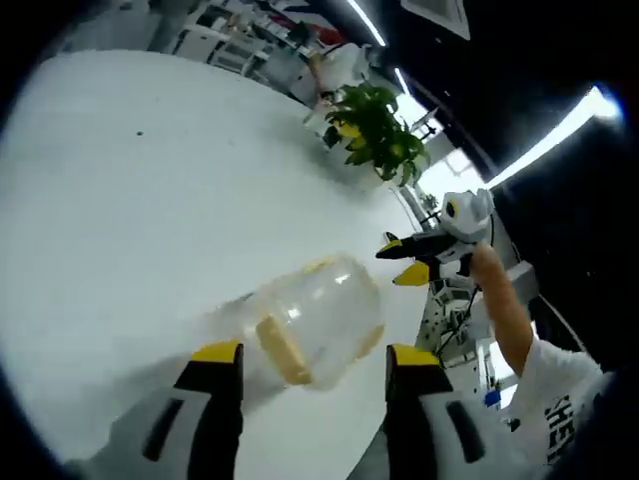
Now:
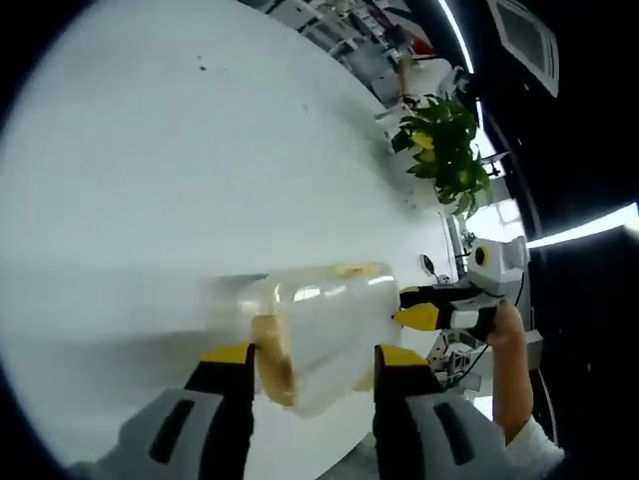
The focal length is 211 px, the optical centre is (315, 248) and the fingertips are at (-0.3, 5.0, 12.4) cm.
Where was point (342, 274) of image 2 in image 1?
[310, 271]
